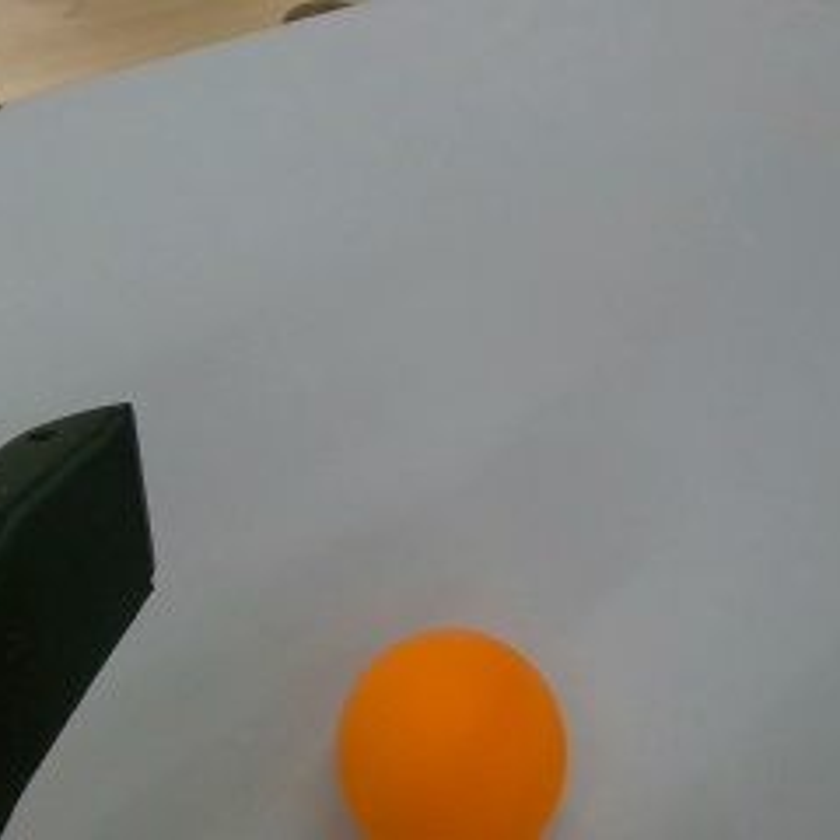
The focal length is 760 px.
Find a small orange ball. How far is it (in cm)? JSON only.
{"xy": [453, 733], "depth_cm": 11.9}
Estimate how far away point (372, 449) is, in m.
0.190
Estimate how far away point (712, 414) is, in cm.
21.2
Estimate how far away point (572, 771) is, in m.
0.153
